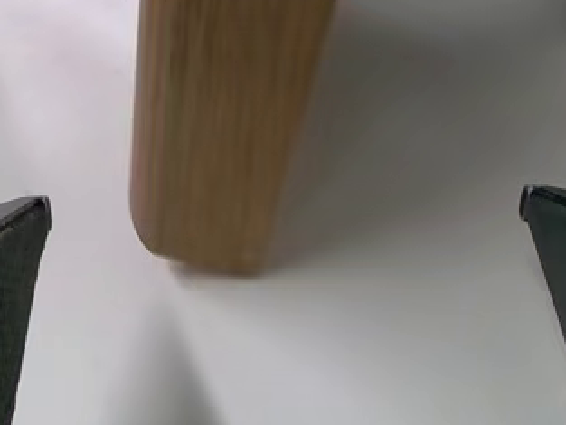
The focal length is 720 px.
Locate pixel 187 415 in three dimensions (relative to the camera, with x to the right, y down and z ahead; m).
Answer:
(-0.016, 0.034, 0.121)

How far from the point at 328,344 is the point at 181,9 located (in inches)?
2.40

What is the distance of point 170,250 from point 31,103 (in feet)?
0.300

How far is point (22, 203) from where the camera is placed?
93 millimetres

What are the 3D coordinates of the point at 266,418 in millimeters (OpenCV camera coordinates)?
(-3, 33, 118)

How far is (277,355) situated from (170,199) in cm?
3.2

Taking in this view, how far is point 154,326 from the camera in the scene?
0.135 metres

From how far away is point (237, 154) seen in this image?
4.60 inches

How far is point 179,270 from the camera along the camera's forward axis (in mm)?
142

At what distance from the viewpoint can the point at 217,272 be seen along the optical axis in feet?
0.456

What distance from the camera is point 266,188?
12.5cm

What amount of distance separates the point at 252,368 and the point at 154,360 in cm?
1.8

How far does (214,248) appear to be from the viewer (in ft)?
0.434

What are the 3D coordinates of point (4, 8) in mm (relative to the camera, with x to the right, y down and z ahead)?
(-101, -74, 247)

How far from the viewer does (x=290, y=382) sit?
0.399 feet

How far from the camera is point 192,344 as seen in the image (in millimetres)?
130
